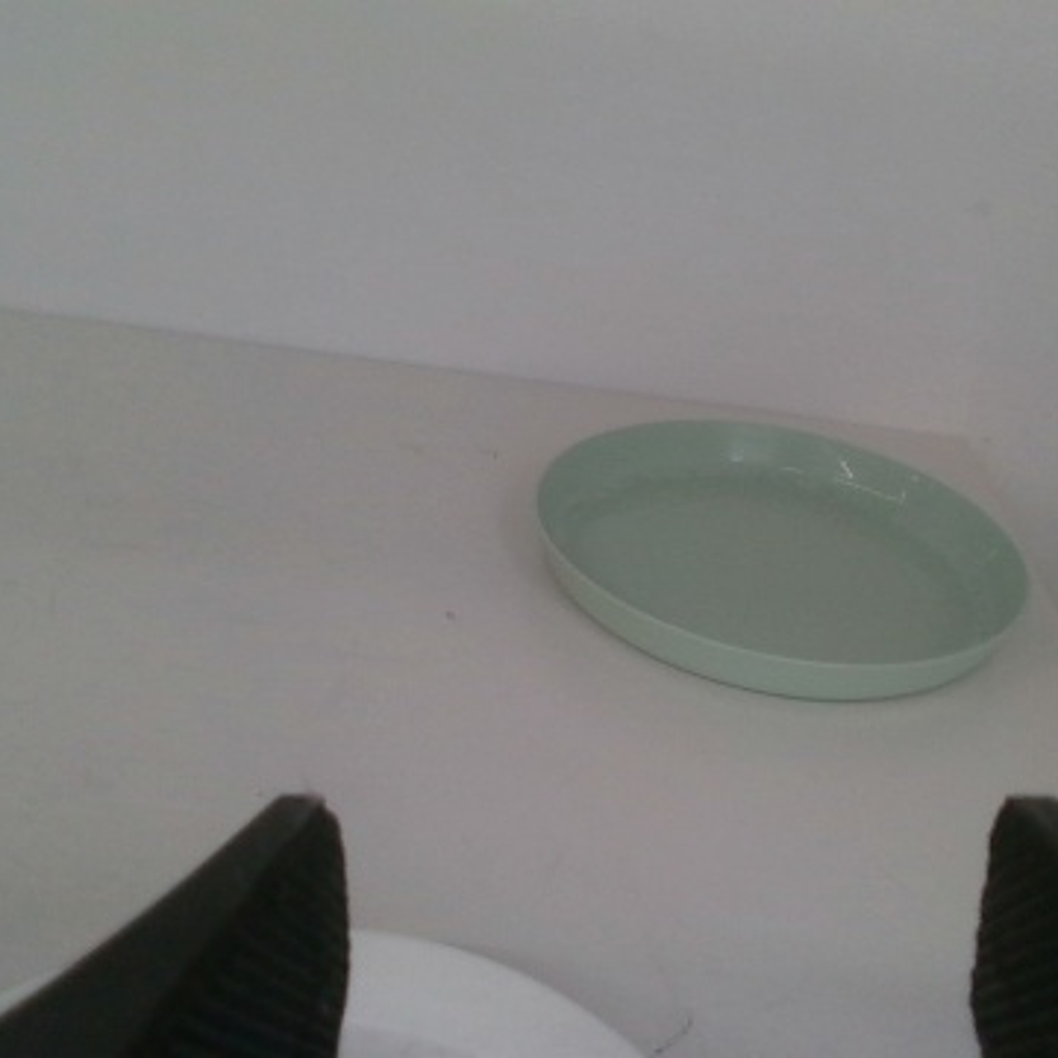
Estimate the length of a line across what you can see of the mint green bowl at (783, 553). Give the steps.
Real span ~ 18.4 cm
Opposite edges: (535, 500), (1014, 619)
Apparent span = sqrt((1014 - 535)**2 + (619 - 500)**2) = 494 px
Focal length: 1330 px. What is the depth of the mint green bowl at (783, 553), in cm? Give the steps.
Depth = focal length * real span / apparent span = 1330 * 18.4 / 494 = 49.5 cm
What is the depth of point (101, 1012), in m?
0.079
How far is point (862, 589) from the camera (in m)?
0.519
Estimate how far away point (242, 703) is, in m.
0.398
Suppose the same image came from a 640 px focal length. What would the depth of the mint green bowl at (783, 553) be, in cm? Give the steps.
Depth = focal length * real span / apparent span = 640 * 18.4 / 494 = 23.8 cm
